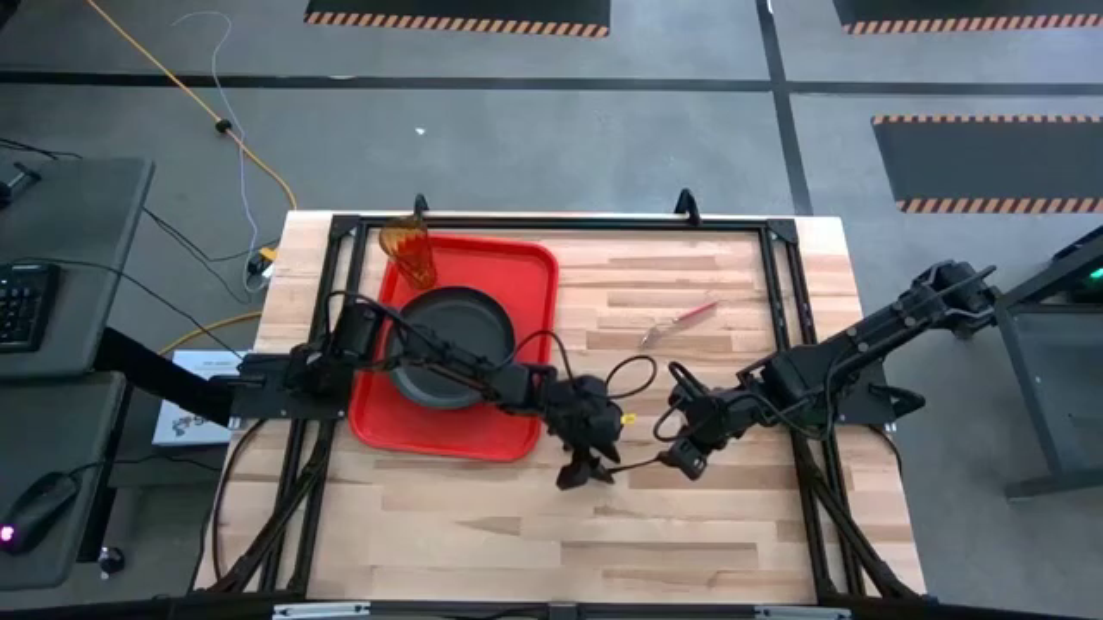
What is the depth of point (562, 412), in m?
0.841
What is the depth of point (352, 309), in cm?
72.2
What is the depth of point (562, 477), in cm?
85.6
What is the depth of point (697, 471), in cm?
76.9
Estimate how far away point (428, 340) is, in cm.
72.6
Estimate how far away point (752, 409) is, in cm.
72.4
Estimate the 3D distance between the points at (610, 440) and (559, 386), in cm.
12.7
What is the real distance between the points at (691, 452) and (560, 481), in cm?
21.1
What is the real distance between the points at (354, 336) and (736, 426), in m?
0.506
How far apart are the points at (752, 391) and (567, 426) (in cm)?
29.5
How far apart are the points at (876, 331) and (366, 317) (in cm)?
64.9
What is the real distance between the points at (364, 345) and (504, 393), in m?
0.214
